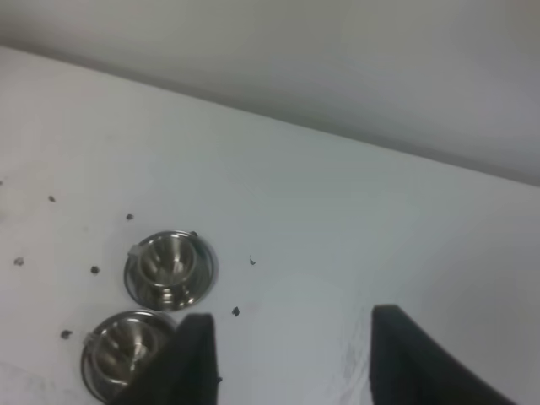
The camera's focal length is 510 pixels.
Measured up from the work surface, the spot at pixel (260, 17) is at 11.6 cm.
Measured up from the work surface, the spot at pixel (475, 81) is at 10.3 cm.
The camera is 51.7 cm above the work surface.
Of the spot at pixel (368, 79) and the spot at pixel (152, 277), the spot at pixel (152, 277) is lower.
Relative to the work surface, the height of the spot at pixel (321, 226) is 0.0 cm.
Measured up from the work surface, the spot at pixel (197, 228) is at 0.0 cm.
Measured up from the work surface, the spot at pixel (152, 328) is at 3.4 cm.
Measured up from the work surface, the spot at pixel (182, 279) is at 3.3 cm.
